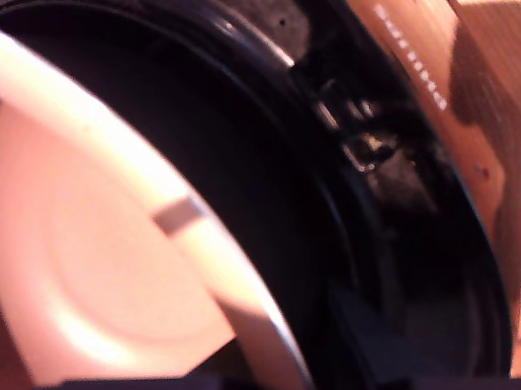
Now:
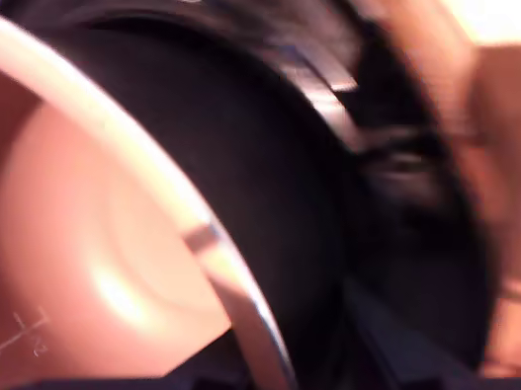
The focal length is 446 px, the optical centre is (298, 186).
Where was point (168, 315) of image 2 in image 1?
[132, 345]
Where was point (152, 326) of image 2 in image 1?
[115, 358]
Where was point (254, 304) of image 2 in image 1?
moved
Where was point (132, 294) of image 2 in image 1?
[90, 324]
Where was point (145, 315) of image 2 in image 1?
[107, 347]
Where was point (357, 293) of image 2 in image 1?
on the gripper
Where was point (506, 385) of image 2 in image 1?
on the gripper
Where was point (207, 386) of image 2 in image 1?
on the gripper
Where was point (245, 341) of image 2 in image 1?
on the gripper
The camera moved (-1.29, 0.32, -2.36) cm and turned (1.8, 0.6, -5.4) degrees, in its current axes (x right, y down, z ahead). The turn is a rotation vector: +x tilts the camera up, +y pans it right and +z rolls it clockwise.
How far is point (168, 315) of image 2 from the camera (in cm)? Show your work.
Match in image 1: (132, 345)
Lens distortion: small
Corrected for the turn = (132, 345) rotated by (-1.8, -0.6, 5.4) degrees = (110, 345)
Parallax in x = 110 − 168 = -58 px
Pixels from centre = 110 − 298 = -188 px
Depth = (focal length × move right − pixels from centre × move ahead) / parallax = (446 × (-1.29) − (-188) × (-2.36)) / (-58) = (-575.34 − 443.68) / (-58) = -1019.02 / (-58) = 17.6 cm
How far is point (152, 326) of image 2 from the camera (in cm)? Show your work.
Match in image 1: (115, 358)
Lens distortion: small
Corrected for the turn = (115, 358) rotated by (-1.8, -0.6, 5.4) degrees = (91, 356)
Parallax in x = 91 − 152 = -61 px
Pixels from centre = 91 − 298 = -207 px
Depth = (focal length × move right − pixels from centre × move ahead) / parallax = (446 × (-1.29) − (-207) × (-2.36)) / (-61) = (-575.34 − 488.52) / (-61) = -1063.86 / (-61) = 17.4 cm
